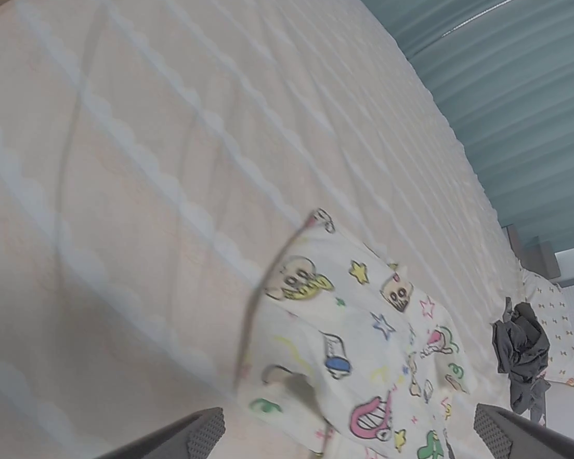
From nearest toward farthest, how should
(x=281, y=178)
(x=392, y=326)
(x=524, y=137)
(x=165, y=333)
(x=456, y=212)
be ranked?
1. (x=165, y=333)
2. (x=392, y=326)
3. (x=281, y=178)
4. (x=456, y=212)
5. (x=524, y=137)

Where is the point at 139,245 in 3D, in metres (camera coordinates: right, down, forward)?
(-0.094, 0.008, 0.166)

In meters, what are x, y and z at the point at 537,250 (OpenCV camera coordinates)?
(1.755, 0.075, 1.397)

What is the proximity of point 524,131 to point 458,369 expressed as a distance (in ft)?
4.983

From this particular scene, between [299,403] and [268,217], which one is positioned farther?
[268,217]

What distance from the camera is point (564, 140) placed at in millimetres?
963

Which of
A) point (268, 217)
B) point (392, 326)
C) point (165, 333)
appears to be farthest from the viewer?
point (268, 217)

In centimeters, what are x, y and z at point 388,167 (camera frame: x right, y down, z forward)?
(16.7, -11.0, 43.6)

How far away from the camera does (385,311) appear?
0.685 ft

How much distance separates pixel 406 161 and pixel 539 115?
1231mm

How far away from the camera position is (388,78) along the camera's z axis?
663 mm

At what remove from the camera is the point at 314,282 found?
19.3 centimetres

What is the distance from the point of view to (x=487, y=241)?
0.782 meters

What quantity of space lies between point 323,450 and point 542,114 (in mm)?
1696

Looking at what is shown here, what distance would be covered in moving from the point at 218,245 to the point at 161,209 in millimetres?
47

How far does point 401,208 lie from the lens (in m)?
0.408

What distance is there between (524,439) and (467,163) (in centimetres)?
128.0

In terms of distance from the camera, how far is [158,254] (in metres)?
0.171

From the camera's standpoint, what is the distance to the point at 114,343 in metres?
0.132

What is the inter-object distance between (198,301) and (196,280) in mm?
15

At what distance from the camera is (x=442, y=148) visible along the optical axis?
77.5cm

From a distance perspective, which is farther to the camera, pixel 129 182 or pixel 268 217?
pixel 268 217

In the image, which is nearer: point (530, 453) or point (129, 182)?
point (530, 453)
